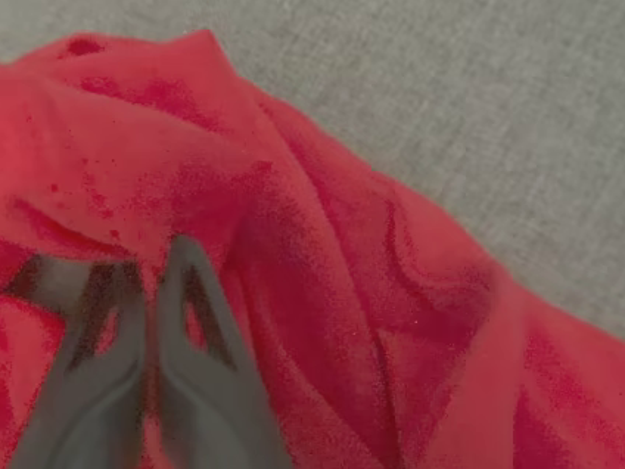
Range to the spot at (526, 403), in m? 0.125 meters
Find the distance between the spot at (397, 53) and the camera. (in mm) 163 millimeters
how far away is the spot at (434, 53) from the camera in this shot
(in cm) 16.3 centimeters
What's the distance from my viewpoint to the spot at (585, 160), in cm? 15.4 centimeters
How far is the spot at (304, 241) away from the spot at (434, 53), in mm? 59 millimeters
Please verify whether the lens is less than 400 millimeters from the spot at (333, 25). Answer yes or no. yes
